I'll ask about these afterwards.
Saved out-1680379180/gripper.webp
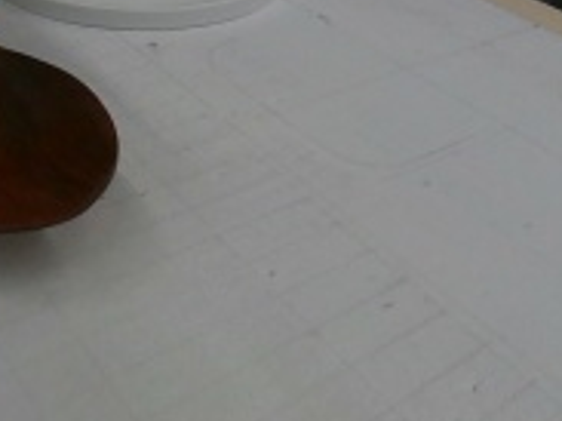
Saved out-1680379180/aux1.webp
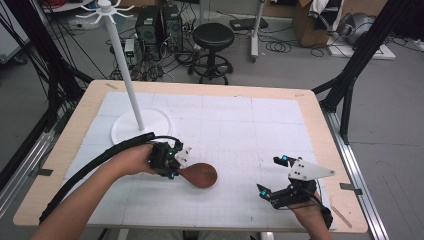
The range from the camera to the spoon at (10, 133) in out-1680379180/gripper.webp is 23.2 centimetres.
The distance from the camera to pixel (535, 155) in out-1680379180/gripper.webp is 34.4 centimetres.
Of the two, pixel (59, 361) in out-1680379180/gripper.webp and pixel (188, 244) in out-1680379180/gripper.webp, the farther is pixel (188, 244) in out-1680379180/gripper.webp.
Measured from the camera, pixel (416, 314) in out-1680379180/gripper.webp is 24.7 centimetres away.
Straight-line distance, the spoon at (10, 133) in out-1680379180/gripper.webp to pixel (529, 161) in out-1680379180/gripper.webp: 24.0 centimetres.
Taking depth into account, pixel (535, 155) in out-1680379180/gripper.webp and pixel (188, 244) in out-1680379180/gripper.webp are 18.5 centimetres apart.
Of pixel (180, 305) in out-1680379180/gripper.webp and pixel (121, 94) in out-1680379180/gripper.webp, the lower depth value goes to pixel (180, 305) in out-1680379180/gripper.webp.
